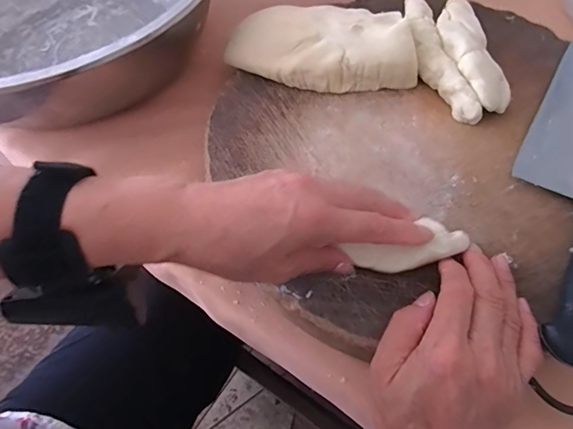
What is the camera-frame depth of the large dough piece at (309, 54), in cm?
37.9
